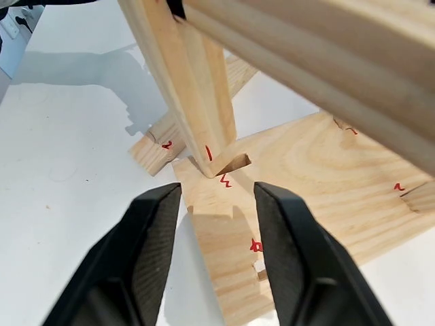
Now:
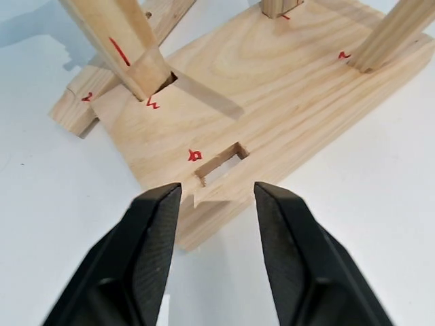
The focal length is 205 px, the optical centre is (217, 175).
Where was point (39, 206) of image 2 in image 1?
[97, 223]
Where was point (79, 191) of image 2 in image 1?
hidden
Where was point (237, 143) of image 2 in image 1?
hidden
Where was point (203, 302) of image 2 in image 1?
out of view
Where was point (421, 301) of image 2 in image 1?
out of view
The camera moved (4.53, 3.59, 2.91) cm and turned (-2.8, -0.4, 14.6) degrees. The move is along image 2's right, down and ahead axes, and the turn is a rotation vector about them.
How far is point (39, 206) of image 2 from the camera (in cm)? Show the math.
In image 1: (97, 223)
Lens distortion: small
With the camera's turn undone = (97, 223) rotated by (2.8, 0.4, -14.6) degrees = (115, 240)
Disparity in x = 115 − 39 = 76 px
Pixels from centre = 115 − 217 = -102 px
Depth = (focal length × move right − pixels from centre × move ahead) ÷ disparity = (205 × 4.53 − (-102) × 2.91) ÷ 76 = (928.65 − (-296.82)) ÷ 76 = 1225.47 ÷ 76 = 16.1 cm
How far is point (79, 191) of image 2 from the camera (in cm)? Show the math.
In image 1: hidden, so can't triangulate
Estimated depth ≈ 16.3 cm
